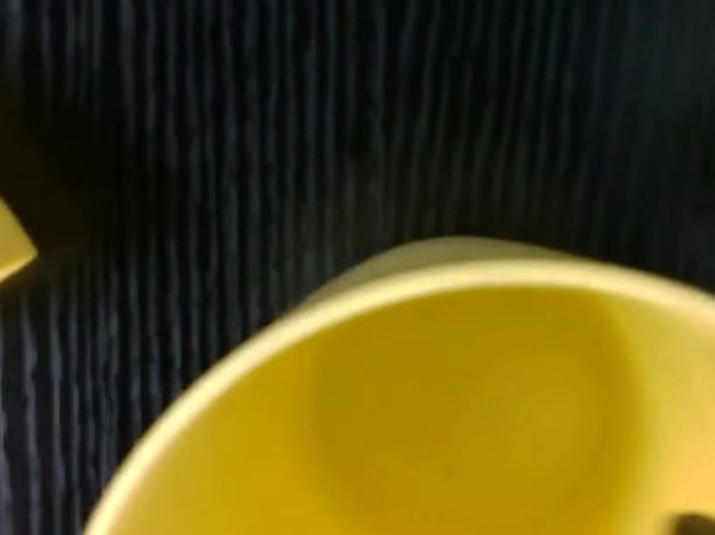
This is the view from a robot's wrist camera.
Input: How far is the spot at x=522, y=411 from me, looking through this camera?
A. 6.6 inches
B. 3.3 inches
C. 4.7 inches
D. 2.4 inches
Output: A
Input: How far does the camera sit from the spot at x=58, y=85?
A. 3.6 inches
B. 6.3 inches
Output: B
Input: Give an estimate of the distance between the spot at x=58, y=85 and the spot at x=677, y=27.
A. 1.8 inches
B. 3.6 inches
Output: B
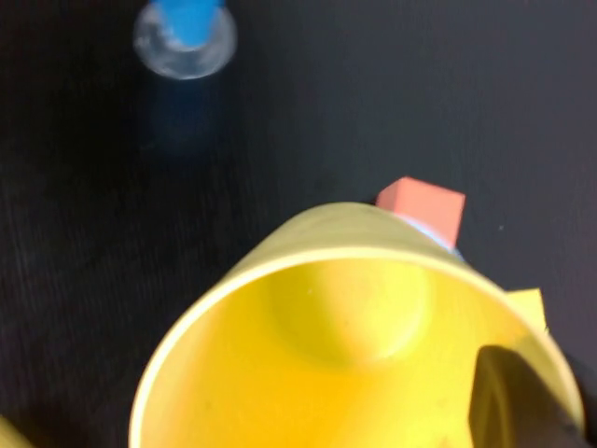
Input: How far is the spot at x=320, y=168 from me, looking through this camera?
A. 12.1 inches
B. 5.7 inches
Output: A
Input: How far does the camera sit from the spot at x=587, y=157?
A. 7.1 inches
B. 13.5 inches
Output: B
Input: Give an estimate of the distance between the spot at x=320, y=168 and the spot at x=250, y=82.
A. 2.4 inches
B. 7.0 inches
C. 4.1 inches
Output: A
